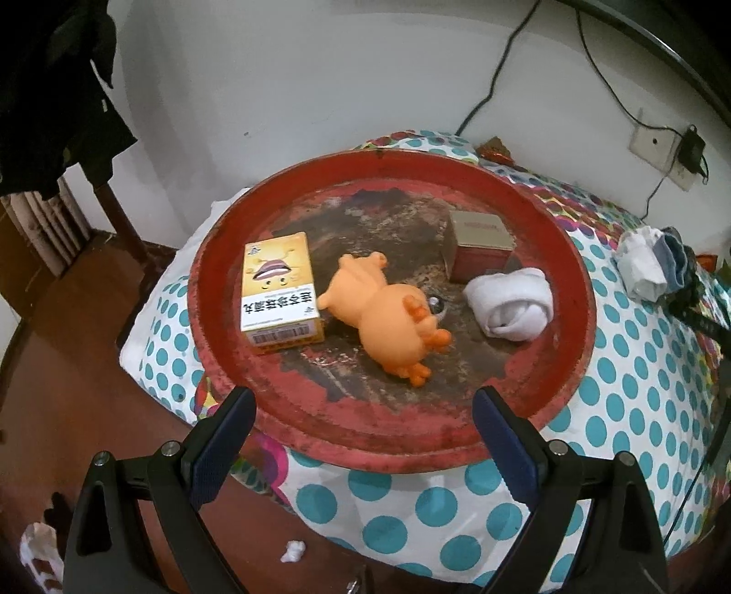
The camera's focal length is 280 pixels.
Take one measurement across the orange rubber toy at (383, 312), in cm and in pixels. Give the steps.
True size ≈ 7.1 cm
Edge pixels: (338, 269), (427, 353)
Size in the image = √((427 - 338)² + (353 - 269)²) = 122 px
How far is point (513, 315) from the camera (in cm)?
16.2
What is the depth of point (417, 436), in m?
0.153
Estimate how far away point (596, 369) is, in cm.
16.9
